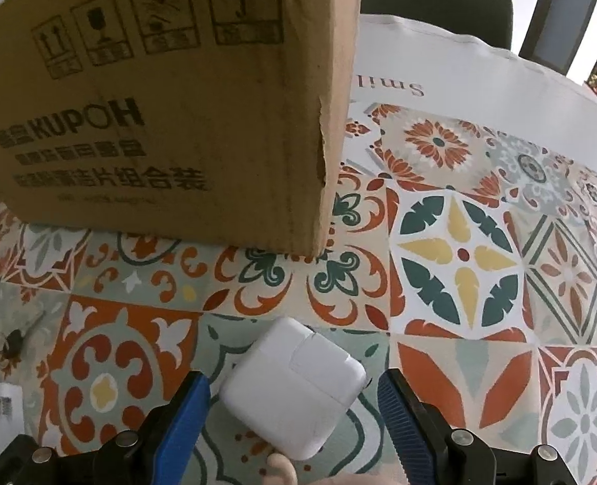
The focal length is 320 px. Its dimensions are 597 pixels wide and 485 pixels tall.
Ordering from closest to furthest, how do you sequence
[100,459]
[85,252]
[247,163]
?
[100,459] < [247,163] < [85,252]

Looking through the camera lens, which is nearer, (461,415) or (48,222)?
(461,415)

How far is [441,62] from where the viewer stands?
0.996 feet

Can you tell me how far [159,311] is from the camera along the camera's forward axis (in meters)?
0.15

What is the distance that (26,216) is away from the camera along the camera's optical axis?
0.546 feet

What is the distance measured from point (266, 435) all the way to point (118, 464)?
5.4 centimetres

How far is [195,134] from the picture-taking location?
0.10 m

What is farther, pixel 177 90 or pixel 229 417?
pixel 229 417

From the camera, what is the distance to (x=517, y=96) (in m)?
0.28

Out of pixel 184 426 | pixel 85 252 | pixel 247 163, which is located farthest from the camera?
pixel 85 252

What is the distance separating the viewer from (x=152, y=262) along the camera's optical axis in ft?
0.54

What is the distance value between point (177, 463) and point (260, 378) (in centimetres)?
4.4

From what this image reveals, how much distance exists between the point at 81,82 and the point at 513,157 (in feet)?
0.93

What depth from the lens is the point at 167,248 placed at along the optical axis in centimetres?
16.7

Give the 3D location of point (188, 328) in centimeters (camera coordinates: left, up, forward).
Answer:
(5.4, -4.0, 14.3)

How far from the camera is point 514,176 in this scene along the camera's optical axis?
0.20 meters

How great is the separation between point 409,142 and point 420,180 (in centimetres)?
3.9

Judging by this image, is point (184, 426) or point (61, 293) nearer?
point (184, 426)

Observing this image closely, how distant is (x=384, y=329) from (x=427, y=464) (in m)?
0.08

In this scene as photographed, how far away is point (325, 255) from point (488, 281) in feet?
0.31

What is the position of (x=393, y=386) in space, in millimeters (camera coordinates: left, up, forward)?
(-33, -48, 95)

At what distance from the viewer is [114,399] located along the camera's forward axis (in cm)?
12.3

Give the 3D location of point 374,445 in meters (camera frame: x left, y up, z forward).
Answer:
(-0.034, -0.086, 0.112)
